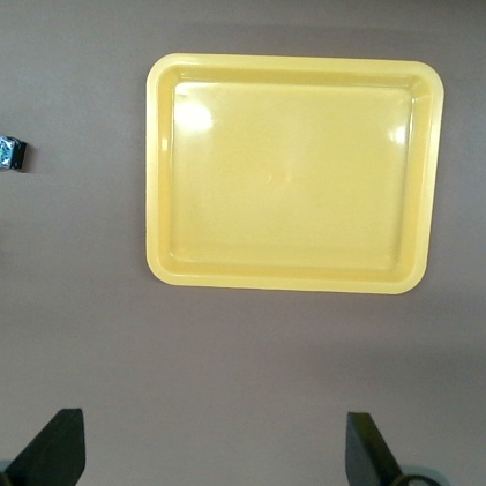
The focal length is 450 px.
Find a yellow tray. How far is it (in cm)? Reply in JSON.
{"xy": [290, 165], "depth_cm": 54.0}
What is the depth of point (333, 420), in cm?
59.2
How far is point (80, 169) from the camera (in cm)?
54.9
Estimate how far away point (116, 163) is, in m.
0.547
